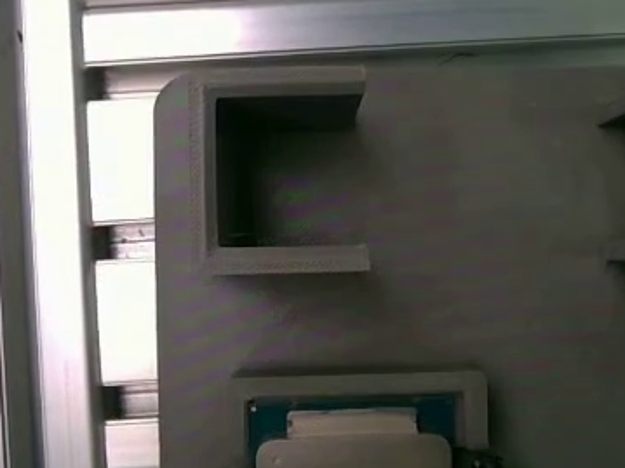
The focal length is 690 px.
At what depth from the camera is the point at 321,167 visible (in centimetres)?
16.8

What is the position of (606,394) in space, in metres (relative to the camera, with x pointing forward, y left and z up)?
(0.167, -0.071, -0.039)

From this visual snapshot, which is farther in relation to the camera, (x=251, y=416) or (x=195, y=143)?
(x=251, y=416)

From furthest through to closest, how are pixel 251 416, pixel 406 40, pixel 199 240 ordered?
pixel 406 40 > pixel 251 416 > pixel 199 240

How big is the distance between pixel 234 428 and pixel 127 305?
42mm

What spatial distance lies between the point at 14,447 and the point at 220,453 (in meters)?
0.052

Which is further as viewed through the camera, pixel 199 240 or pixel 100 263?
pixel 100 263

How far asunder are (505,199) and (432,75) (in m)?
0.035

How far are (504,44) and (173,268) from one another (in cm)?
10.0

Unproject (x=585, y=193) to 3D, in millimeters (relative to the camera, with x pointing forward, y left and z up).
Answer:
(168, -67, 10)

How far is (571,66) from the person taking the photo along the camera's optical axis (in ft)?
0.575

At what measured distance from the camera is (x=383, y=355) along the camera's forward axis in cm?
16.7

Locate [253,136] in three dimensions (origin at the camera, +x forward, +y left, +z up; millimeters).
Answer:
(166, 14, 23)

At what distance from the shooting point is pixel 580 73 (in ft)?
0.553

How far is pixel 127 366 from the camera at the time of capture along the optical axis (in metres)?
0.171

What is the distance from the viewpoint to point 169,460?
165 millimetres

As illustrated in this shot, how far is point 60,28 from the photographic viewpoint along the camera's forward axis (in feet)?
0.563

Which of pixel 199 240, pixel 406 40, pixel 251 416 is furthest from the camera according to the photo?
pixel 406 40

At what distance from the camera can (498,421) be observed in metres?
0.167

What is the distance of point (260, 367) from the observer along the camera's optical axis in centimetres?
16.6

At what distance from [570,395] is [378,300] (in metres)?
0.052

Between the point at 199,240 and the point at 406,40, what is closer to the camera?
the point at 199,240
